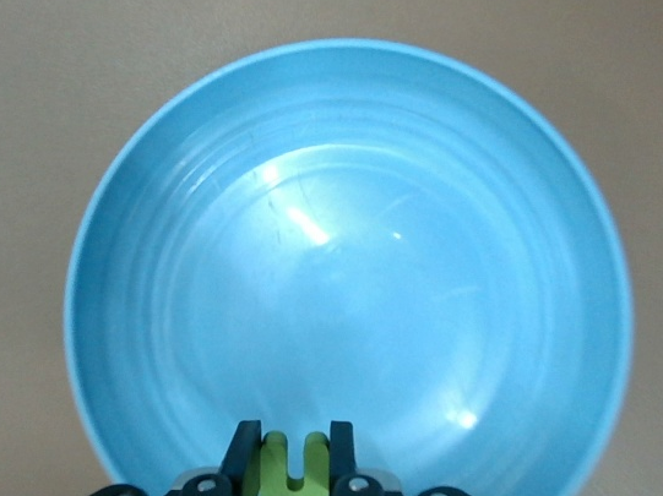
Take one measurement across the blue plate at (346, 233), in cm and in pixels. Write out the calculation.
Real span: about 19.6 cm
Opposite edges: (74, 248), (630, 306)
Span in the image = sqrt((630 - 74)^2 + (306 - 248)^2) = 559 px
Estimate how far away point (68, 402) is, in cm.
19.9
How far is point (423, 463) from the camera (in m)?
0.19
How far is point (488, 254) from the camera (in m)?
0.19
